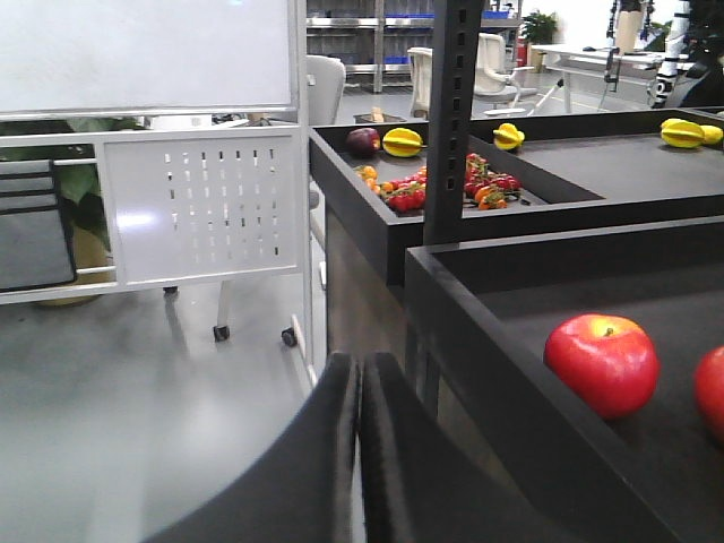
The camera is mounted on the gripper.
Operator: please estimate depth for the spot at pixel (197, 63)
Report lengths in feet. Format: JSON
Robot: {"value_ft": 4.1}
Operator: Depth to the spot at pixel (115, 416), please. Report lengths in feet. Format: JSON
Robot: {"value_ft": 5.1}
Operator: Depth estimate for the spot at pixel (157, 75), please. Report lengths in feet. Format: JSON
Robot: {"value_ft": 4.1}
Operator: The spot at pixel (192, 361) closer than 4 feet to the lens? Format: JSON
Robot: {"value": false}
